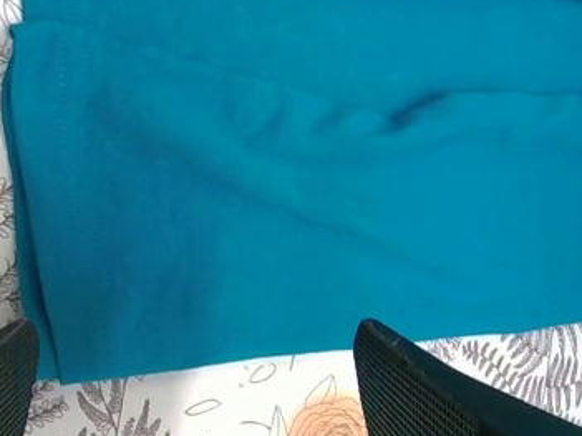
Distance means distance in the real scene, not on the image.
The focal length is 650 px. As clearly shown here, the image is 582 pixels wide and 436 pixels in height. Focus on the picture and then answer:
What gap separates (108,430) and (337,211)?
11.0cm

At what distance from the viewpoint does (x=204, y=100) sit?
0.710 ft

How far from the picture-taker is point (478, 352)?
0.278 meters

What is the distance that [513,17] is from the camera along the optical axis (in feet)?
0.929

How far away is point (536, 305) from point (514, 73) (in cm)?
9.6

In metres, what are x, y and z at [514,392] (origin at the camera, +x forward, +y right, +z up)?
(0.287, 0.094, -0.074)

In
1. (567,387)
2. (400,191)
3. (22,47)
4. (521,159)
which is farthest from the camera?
(567,387)

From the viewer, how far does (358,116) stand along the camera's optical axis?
24.5 centimetres

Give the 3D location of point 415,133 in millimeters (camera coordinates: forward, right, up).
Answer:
(255, 46, 31)

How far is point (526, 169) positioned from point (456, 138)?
39 mm

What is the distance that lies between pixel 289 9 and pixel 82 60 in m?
0.078

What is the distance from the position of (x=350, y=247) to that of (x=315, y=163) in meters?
0.034

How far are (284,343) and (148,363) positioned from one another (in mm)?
50

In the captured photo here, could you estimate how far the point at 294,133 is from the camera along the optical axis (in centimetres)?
23.2

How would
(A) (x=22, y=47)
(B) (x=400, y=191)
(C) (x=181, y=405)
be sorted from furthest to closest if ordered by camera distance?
(B) (x=400, y=191), (C) (x=181, y=405), (A) (x=22, y=47)

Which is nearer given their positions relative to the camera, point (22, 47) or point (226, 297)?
point (22, 47)

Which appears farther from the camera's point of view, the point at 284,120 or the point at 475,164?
the point at 475,164

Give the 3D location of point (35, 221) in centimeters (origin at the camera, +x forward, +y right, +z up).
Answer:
(18.6, -7.6, -0.1)

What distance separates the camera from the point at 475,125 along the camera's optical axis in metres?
0.269

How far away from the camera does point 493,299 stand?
0.904 feet

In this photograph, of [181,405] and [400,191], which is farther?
[400,191]

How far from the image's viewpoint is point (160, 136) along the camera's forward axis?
0.208 metres

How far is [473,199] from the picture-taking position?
0.889 feet
